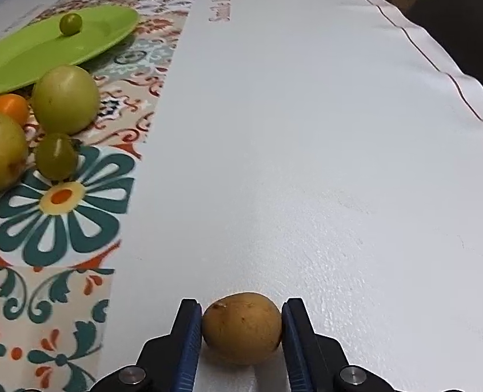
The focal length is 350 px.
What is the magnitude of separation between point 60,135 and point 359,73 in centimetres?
23.7

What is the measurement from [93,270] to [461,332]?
17.1 cm

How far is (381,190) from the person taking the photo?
0.185 m

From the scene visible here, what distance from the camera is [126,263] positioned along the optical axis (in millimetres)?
154

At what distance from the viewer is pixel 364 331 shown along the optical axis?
131 millimetres

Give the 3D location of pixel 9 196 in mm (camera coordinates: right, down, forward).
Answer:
(-144, -2, 184)

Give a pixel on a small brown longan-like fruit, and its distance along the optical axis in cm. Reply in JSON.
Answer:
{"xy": [242, 328], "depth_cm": 10.4}

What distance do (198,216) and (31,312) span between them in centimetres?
9.4

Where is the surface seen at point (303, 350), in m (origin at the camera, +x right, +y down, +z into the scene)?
(0.016, 0.041, 0.085)

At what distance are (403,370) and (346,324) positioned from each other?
0.104 ft

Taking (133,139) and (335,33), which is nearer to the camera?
(133,139)

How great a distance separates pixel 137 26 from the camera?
0.367m

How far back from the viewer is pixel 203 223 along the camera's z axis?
170 millimetres

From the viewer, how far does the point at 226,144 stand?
21.0 cm

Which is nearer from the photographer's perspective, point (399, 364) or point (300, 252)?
point (399, 364)

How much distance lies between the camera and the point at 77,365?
0.392 feet

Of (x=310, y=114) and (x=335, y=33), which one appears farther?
(x=335, y=33)

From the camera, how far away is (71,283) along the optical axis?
145mm
